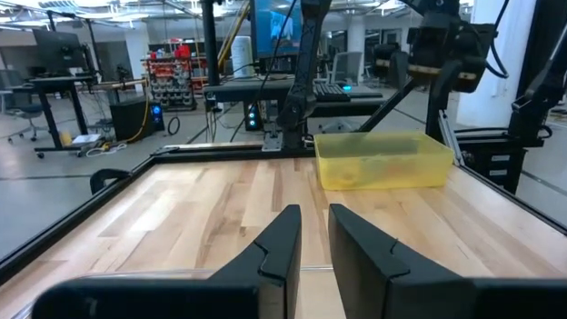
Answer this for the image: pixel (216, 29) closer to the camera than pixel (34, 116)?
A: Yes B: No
A: Yes
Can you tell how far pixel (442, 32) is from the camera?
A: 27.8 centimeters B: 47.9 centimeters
B: 47.9 centimeters
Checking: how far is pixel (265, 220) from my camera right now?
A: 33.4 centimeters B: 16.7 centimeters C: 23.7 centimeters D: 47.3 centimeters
D: 47.3 centimeters
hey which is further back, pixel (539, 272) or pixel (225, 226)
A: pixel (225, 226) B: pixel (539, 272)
A: pixel (225, 226)
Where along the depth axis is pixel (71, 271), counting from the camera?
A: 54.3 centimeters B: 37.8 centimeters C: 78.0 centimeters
B: 37.8 centimeters
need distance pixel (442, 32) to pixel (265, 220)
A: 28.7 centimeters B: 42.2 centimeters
B: 42.2 centimeters
